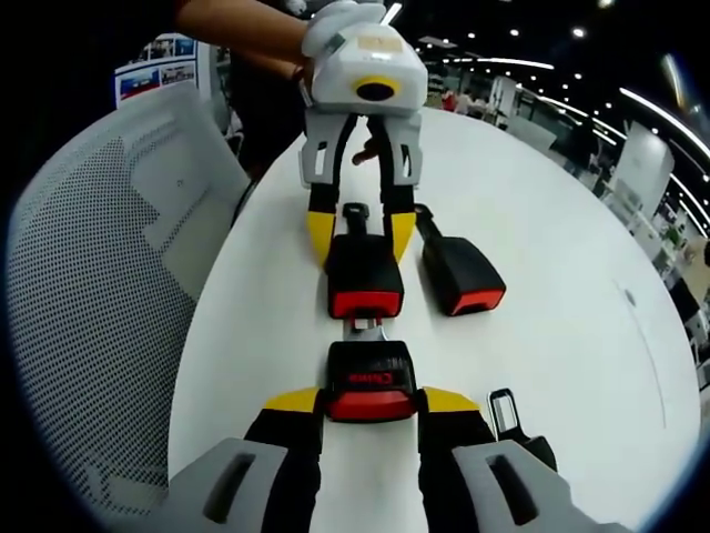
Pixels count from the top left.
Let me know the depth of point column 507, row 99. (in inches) 123.9
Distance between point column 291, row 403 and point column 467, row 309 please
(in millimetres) 145
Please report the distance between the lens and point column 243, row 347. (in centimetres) 14.9
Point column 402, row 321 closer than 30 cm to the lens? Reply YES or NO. YES
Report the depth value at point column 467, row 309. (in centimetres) 17.1
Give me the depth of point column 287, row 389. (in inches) 5.3
